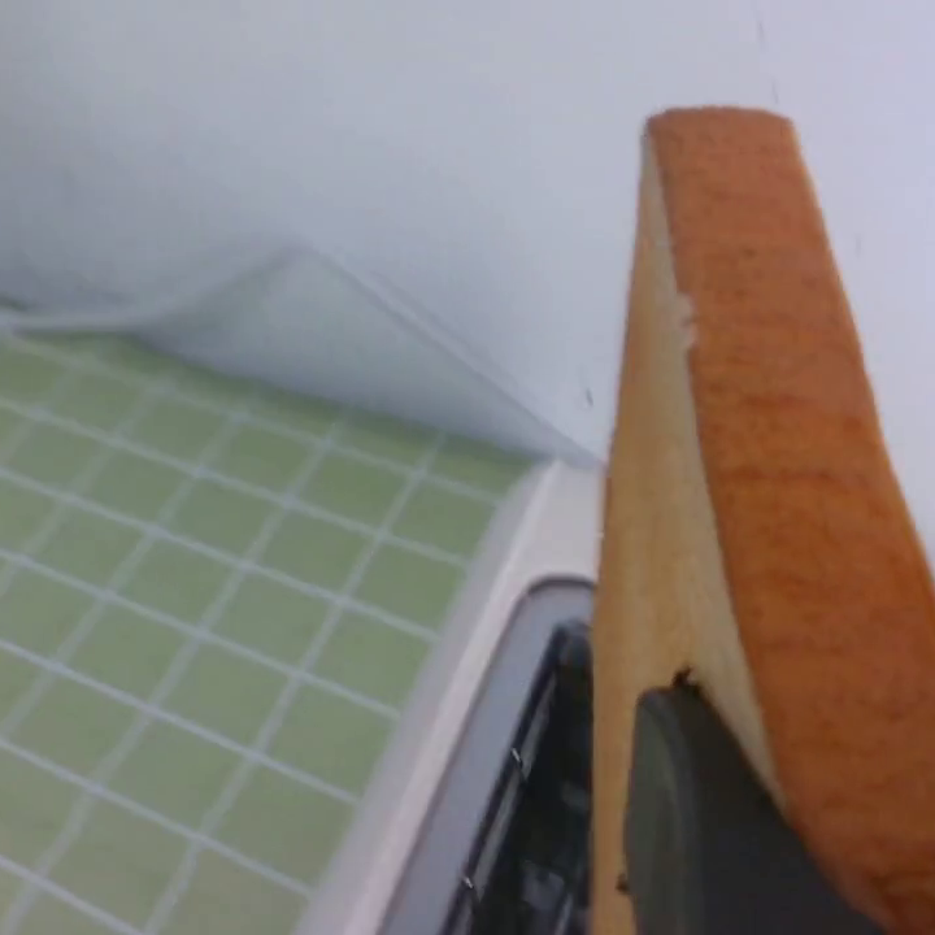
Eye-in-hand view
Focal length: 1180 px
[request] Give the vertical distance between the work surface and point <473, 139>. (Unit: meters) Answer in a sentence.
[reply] Point <473, 139> is 0.154 metres above the work surface.
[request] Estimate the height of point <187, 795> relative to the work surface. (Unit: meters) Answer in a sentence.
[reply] Relative to the work surface, the height of point <187, 795> is 0.000 metres.
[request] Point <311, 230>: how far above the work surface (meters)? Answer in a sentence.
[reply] Point <311, 230> is 0.099 metres above the work surface.
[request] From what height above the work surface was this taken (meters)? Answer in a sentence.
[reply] The lens's height over the work surface is 0.403 metres.
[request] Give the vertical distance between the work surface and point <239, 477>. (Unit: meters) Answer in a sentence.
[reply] Point <239, 477> is 0.000 metres above the work surface.
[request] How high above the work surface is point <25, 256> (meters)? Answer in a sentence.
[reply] Point <25, 256> is 0.052 metres above the work surface.
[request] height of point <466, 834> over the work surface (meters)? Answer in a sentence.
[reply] Measured up from the work surface, point <466, 834> is at 0.163 metres.
